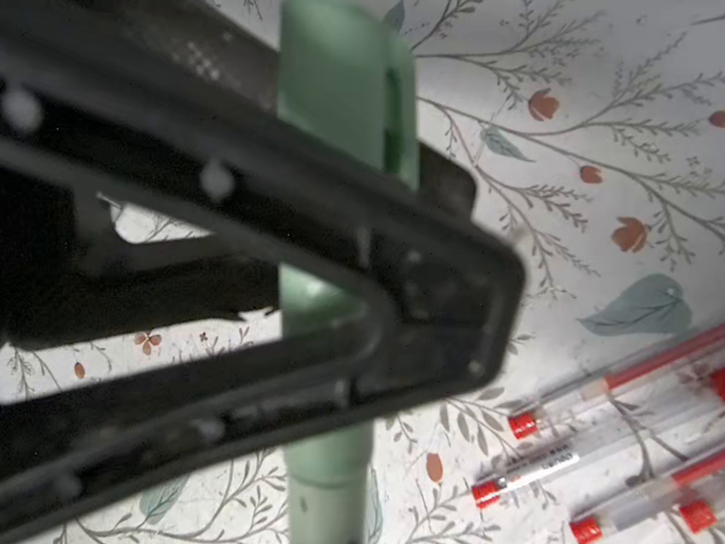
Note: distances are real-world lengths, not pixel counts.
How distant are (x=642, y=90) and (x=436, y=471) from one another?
0.15 m

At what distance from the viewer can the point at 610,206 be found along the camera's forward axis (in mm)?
209

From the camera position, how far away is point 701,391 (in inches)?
7.54

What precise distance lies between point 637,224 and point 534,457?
0.08 meters

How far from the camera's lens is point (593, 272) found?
0.682 ft

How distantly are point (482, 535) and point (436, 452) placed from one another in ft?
0.10

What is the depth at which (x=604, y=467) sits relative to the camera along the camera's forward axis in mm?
198

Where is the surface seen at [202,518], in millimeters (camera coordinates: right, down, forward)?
(-68, 97, 240)

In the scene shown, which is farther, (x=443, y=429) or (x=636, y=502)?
(x=443, y=429)

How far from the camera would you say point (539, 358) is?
8.24 inches

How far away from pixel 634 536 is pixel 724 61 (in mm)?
154

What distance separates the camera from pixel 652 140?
0.21 meters

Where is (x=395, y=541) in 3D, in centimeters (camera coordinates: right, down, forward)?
(1.2, 9.3, 21.5)

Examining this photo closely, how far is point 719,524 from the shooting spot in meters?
0.19

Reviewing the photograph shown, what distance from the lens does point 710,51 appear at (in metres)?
0.21

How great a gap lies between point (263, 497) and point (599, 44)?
0.21m

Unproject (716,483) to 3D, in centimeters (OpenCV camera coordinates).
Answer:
(10.9, 6.1, 18.4)

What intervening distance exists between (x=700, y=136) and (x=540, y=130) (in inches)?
2.07

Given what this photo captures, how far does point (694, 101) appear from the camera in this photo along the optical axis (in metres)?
0.21
